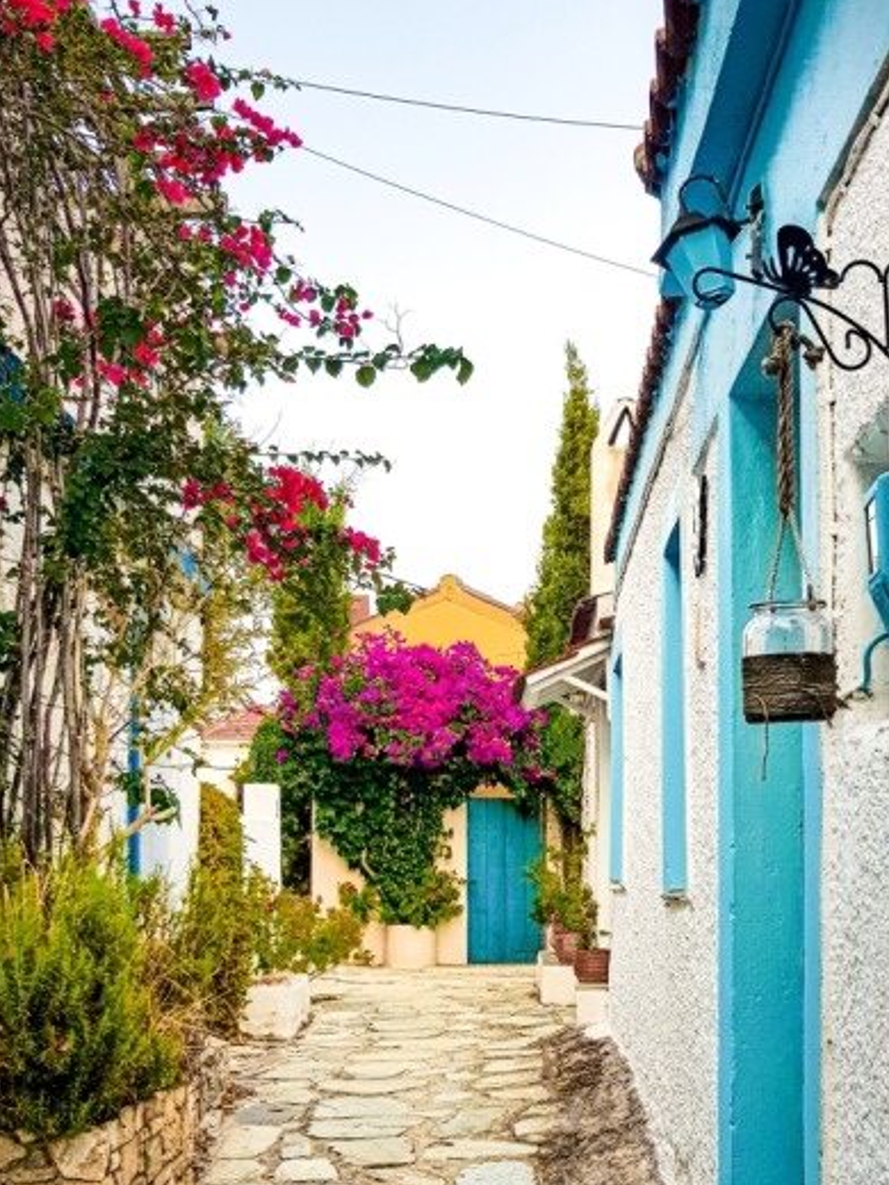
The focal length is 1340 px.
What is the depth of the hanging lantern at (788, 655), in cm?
221.3
